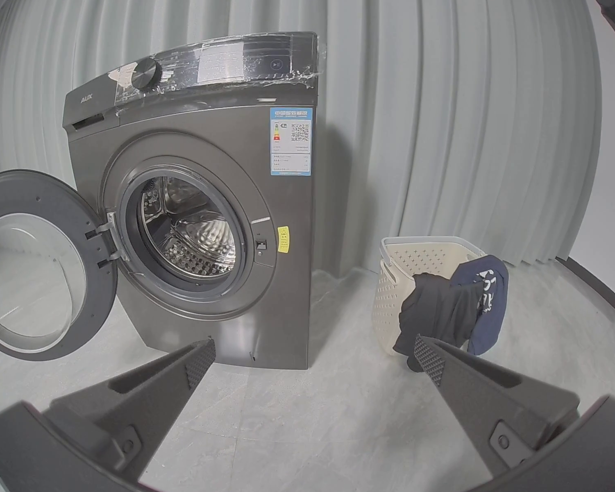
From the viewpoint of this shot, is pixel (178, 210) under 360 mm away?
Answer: no
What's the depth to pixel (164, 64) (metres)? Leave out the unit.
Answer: 0.244
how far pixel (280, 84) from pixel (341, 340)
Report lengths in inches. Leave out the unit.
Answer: 30.7
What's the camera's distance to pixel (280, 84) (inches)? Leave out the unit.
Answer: 10.6
